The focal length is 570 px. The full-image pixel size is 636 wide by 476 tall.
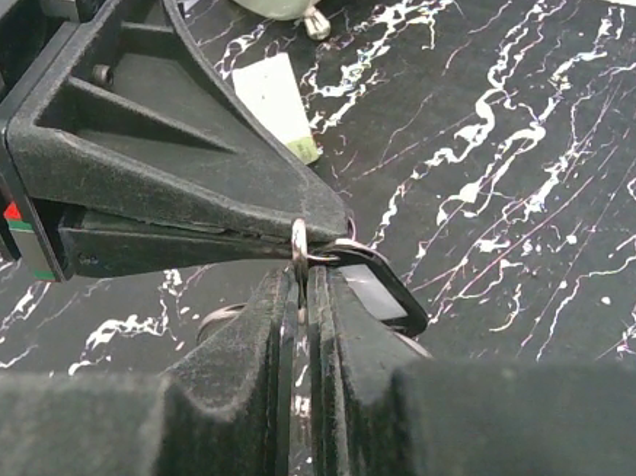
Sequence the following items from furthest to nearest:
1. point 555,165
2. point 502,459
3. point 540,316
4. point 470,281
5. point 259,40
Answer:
1. point 259,40
2. point 555,165
3. point 470,281
4. point 540,316
5. point 502,459

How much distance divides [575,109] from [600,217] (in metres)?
0.105

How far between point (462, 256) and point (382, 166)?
10.6 cm

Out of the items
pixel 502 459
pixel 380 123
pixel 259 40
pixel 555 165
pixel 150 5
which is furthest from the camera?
pixel 259 40

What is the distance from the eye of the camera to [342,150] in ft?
1.593

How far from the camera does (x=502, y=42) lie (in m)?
0.514

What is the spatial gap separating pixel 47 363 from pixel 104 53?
1.144 feet

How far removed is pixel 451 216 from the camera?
16.73 inches

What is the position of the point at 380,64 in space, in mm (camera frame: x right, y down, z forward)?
(59, -164, 534)

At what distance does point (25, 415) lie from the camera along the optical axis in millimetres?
32

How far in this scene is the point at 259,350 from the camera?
9.0cm

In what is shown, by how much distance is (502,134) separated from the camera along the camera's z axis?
1.494ft

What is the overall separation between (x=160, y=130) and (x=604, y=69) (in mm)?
438

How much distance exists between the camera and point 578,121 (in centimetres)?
44.5

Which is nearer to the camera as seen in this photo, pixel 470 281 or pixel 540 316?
pixel 540 316

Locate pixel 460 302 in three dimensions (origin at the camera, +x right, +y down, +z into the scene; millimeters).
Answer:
(96, 42, 387)

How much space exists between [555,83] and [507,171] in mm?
103

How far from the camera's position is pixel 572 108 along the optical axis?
0.454 m

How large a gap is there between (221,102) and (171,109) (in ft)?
0.048

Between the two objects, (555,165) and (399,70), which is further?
(399,70)

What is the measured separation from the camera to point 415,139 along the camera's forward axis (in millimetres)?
474

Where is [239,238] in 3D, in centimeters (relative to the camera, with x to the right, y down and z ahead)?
(-2.0, 0.0, 14.9)

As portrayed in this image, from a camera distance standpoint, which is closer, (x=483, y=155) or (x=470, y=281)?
(x=470, y=281)
